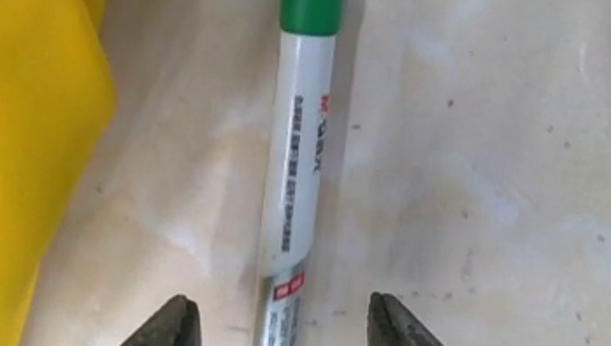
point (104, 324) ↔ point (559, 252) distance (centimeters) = 10.1
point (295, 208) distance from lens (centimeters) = 14.5
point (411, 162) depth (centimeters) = 14.7
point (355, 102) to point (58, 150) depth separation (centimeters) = 2.8
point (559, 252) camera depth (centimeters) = 14.7
